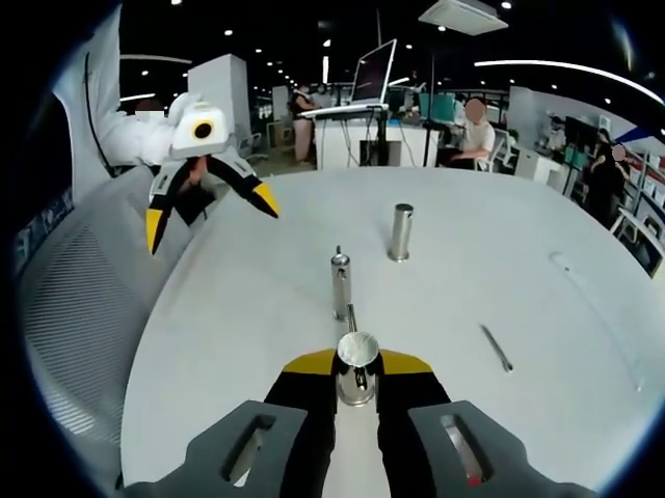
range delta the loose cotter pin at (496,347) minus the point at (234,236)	-16 cm
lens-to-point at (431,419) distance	5 cm
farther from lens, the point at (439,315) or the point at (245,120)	The point at (245,120)
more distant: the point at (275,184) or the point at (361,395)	The point at (275,184)
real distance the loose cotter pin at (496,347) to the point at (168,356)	30 cm
